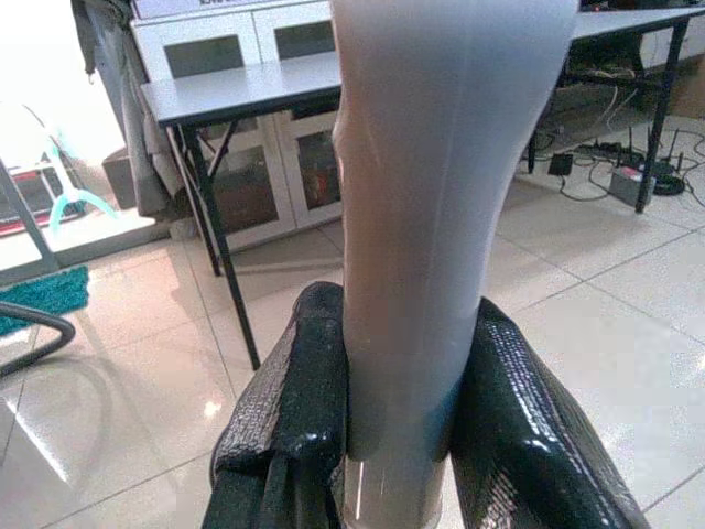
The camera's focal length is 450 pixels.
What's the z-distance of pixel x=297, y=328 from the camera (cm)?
The depth is 6.9 cm.

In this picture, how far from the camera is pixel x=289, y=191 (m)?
Roughly 1.522 m.

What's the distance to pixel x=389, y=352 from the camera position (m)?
Approximately 0.063 m.

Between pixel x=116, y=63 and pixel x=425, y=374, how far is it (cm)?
Just about 173.7 cm.

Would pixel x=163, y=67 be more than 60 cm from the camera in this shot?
Yep.

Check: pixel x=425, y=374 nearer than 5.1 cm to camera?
Nope.

